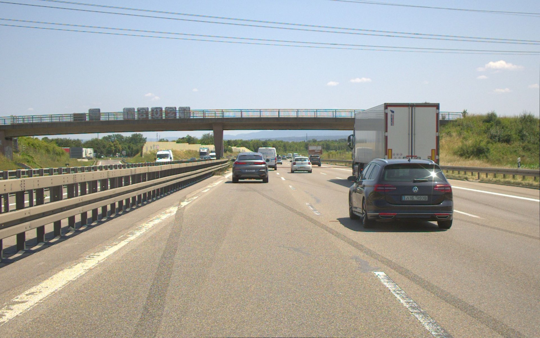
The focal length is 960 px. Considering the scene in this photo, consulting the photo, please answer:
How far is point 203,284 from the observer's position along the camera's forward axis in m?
11.1

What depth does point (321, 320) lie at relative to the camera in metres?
8.83

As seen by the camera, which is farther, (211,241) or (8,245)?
(211,241)

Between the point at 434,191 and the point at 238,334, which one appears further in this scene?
the point at 434,191

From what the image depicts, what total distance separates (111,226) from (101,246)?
152 inches

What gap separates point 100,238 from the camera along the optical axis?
1715 cm

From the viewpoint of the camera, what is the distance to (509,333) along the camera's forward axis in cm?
817

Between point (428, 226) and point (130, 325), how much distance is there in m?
9.87

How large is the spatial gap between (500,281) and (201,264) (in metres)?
4.02

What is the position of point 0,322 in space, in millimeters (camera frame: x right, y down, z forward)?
(-2381, 1387, 8582)

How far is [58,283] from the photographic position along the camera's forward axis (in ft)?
36.6

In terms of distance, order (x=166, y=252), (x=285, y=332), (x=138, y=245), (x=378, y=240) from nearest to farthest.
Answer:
(x=285, y=332), (x=166, y=252), (x=138, y=245), (x=378, y=240)

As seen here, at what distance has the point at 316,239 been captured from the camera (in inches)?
673

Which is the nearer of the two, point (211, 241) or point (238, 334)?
point (238, 334)

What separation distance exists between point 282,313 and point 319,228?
10.3 m

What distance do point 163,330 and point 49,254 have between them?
651cm

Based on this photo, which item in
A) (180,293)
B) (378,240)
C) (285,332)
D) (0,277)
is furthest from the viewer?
(378,240)

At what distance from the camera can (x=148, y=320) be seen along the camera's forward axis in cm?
873

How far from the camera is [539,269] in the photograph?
12734mm

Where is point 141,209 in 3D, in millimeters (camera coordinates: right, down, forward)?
(-3332, 1152, 25330)

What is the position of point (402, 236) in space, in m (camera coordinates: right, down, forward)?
(2.44, 1.29, 17.59)

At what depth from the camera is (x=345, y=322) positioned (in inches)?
343

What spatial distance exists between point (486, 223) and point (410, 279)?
963 centimetres
